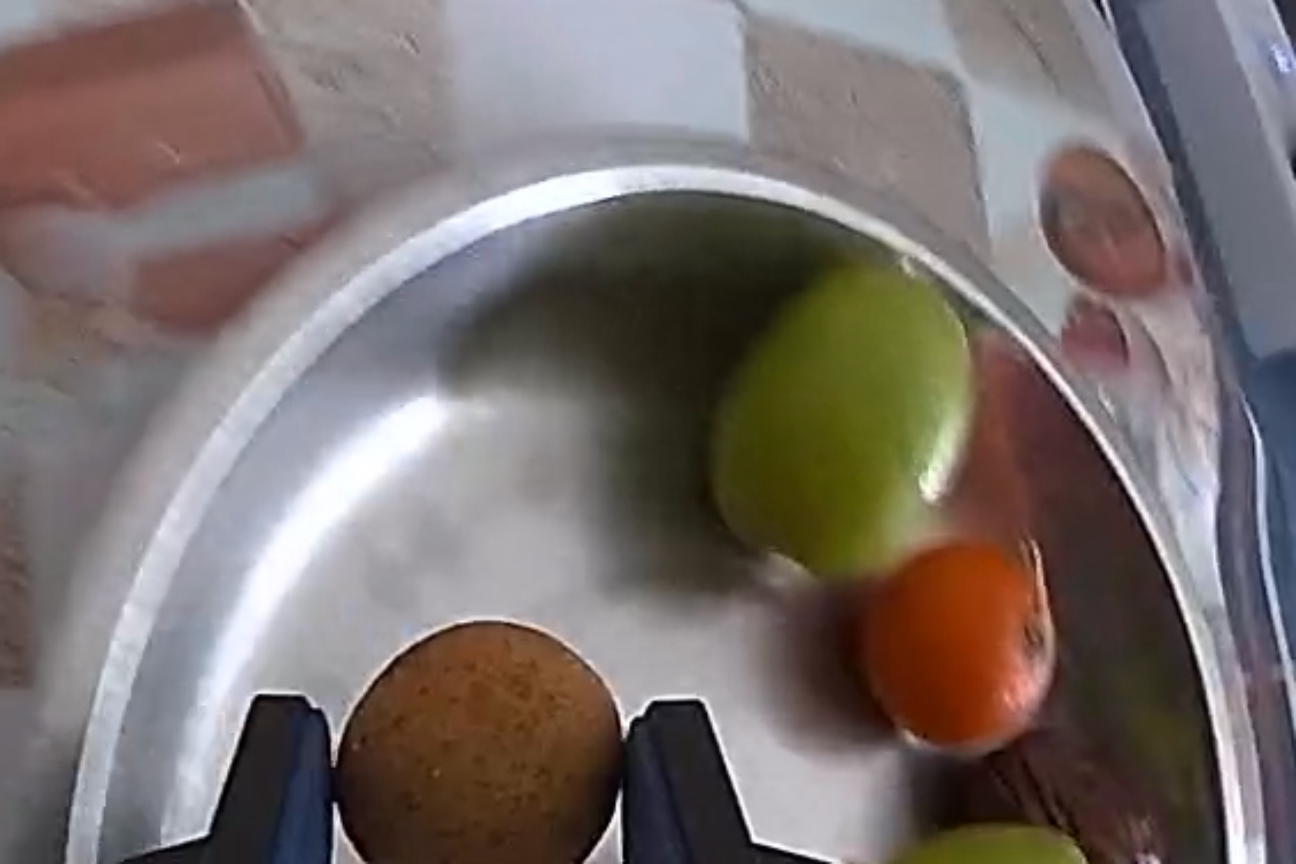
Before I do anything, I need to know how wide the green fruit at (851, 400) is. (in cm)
About 3.8 cm.

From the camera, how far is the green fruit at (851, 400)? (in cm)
The green fruit at (851, 400) sits about 21.4 cm away.

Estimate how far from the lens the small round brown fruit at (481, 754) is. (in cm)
It's roughly 11.5 cm from the lens.

